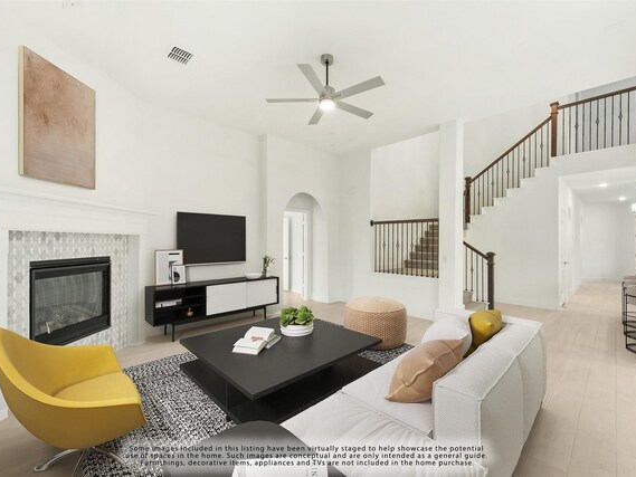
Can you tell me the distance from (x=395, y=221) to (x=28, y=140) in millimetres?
4884

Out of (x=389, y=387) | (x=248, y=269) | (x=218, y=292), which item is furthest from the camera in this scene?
(x=248, y=269)

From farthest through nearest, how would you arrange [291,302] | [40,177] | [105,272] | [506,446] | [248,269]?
[291,302]
[248,269]
[105,272]
[40,177]
[506,446]

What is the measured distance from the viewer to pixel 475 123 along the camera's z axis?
7723 mm

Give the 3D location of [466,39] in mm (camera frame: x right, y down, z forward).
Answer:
(1339, -1786, 2664)

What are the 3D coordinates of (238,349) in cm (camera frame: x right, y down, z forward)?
(-62, 87, 240)

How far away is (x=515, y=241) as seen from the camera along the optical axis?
20.0 feet

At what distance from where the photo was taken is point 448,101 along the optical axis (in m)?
3.88

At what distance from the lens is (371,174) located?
20.2ft

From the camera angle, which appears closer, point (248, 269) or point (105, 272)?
point (105, 272)

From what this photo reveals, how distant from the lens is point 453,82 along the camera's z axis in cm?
340

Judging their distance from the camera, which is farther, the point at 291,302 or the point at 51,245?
the point at 291,302

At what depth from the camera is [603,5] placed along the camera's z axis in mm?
2220

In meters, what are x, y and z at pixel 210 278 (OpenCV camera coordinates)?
(-1.66, 0.63, 4.79)

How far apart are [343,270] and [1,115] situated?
5335 mm

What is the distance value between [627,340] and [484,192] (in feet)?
14.1

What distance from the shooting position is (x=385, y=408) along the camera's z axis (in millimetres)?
1604

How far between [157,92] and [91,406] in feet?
11.7

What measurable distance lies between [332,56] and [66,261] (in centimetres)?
329

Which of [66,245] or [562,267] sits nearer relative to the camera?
[66,245]

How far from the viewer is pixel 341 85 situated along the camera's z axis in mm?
3513

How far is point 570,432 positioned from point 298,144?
17.6ft

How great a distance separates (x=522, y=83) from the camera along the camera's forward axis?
336 centimetres
